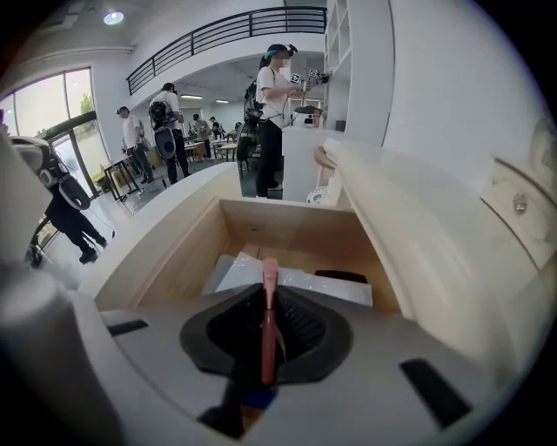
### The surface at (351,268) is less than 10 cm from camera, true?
No

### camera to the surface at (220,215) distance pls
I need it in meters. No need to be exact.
0.16 m

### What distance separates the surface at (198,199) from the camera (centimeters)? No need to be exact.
13 cm

